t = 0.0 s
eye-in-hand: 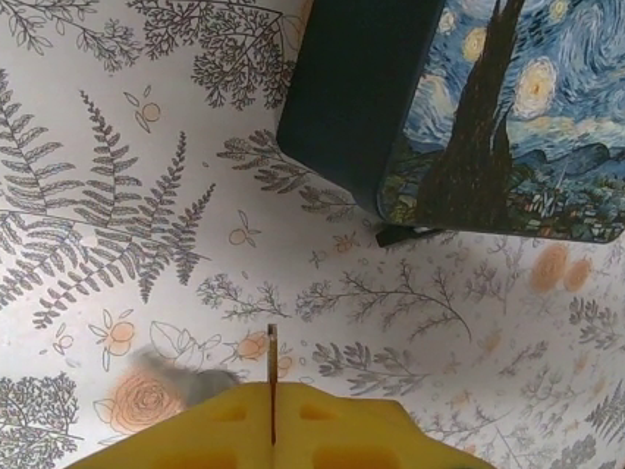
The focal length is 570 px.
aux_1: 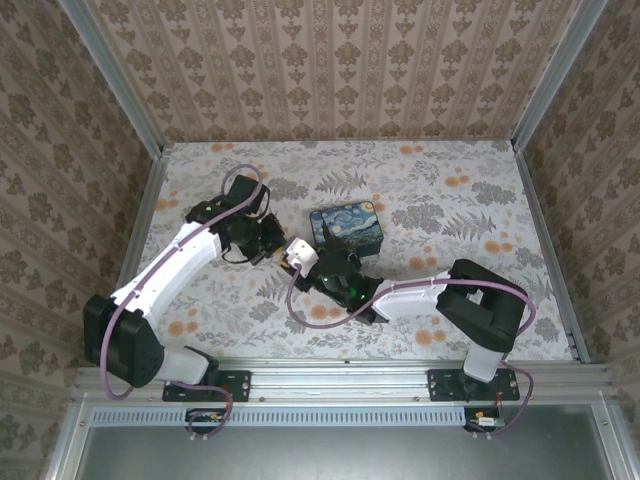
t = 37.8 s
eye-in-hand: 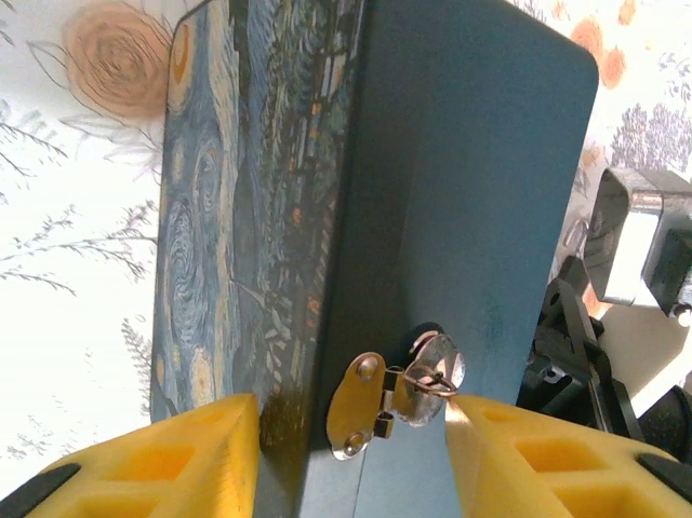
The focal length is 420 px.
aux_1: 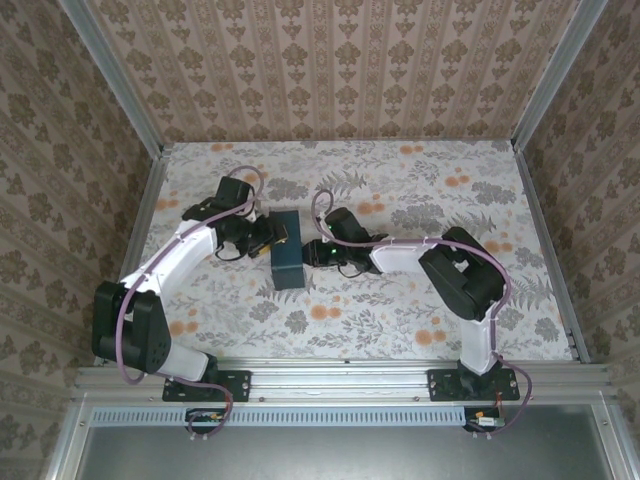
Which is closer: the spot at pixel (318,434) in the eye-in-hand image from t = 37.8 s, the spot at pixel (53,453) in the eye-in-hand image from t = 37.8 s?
the spot at pixel (318,434) in the eye-in-hand image from t = 37.8 s

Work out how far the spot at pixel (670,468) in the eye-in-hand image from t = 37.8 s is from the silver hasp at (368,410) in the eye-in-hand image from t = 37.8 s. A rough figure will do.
It's about 2 inches.

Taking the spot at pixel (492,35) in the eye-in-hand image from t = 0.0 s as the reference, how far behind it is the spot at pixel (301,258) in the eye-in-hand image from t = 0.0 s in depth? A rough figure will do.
The gap is 4 inches.

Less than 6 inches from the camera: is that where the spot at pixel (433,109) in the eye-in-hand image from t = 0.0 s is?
Nope

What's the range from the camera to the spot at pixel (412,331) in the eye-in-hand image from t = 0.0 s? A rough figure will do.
Maybe 14 inches.

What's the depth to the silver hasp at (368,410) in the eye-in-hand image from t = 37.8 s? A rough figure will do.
It's roughly 4 inches from the lens.

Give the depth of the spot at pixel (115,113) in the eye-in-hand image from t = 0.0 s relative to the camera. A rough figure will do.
Somewhere near 8 inches.

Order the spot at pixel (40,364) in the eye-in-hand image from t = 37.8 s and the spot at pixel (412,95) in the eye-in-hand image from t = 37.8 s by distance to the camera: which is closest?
The spot at pixel (412,95) in the eye-in-hand image from t = 37.8 s is closer.

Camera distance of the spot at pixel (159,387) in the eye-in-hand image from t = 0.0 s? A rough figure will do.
The camera is 11 inches from the spot at pixel (159,387) in the eye-in-hand image from t = 0.0 s.

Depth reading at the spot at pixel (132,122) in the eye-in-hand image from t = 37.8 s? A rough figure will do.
Maybe 6 inches.

